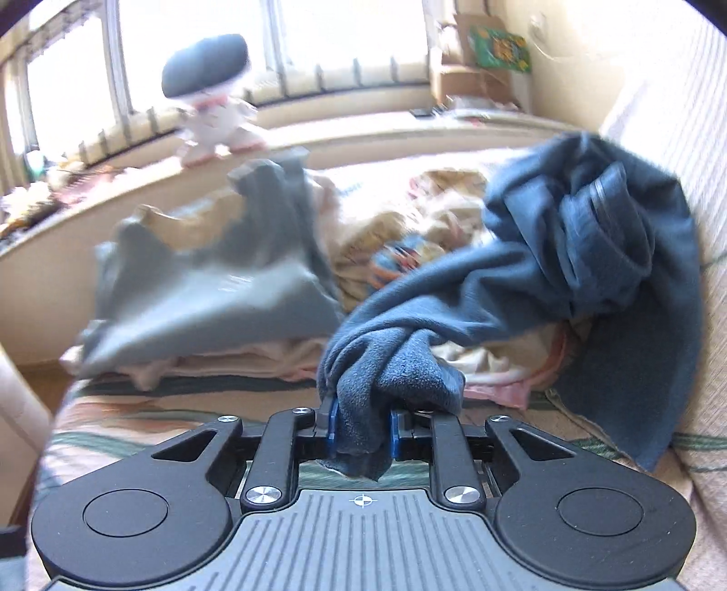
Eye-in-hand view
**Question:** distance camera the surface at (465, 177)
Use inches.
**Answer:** 13 inches.

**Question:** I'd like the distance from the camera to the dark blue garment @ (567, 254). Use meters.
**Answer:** 0.18 meters.

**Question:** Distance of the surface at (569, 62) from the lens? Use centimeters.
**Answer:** 58 centimeters.

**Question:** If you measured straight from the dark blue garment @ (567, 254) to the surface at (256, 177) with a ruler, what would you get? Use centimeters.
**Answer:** 26 centimeters.

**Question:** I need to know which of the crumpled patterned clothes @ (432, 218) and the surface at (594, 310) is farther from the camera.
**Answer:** The crumpled patterned clothes @ (432, 218).

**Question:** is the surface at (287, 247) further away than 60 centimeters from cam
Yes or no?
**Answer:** No.

